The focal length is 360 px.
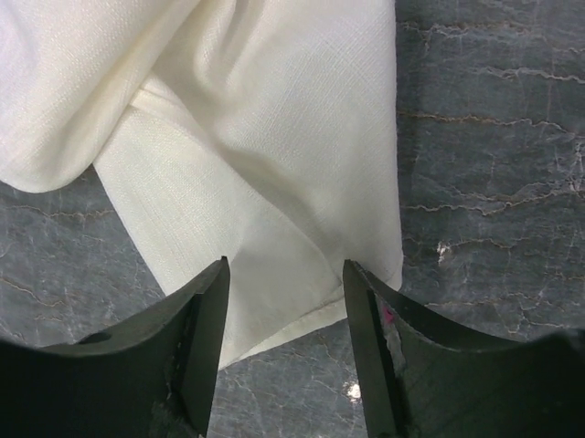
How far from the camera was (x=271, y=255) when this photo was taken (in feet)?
0.478

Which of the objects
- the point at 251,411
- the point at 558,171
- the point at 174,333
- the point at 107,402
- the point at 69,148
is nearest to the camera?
the point at 107,402

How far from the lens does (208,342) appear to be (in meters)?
0.113

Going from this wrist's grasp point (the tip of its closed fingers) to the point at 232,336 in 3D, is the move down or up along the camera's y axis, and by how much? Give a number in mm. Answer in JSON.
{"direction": "down", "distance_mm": 30}

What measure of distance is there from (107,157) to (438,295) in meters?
0.160

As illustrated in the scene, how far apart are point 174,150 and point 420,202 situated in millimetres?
103

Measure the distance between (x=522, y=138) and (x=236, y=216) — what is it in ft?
0.373

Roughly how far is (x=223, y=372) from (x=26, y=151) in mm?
135

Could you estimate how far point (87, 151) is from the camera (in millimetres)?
159

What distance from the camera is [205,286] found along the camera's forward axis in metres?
0.114

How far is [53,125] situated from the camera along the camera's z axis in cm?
13.9

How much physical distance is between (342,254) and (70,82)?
119mm

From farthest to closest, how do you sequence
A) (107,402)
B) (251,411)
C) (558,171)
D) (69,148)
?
(251,411) > (69,148) > (558,171) > (107,402)

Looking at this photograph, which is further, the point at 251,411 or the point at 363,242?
the point at 251,411

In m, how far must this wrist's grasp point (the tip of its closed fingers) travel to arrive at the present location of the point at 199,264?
0.040

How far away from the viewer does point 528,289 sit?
5.44 inches

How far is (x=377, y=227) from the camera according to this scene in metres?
0.135

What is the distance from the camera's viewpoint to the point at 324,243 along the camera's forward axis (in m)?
0.141

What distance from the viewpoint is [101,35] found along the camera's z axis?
11.9 cm

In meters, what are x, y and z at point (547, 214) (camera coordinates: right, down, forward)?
(0.097, -0.002, 0.133)

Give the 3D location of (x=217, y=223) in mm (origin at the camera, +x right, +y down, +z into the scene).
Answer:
(-31, 1, 152)

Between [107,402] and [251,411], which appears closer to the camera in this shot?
[107,402]

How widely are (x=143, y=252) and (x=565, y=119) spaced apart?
182 mm

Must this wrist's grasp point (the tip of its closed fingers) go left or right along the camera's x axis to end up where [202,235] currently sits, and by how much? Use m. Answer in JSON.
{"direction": "left", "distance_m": 0.037}

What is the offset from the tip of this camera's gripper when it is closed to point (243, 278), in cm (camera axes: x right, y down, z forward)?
(-1.8, 0.4, 0.3)

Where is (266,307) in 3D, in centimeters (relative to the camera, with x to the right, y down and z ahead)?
(-1.0, 3.7, 15.1)
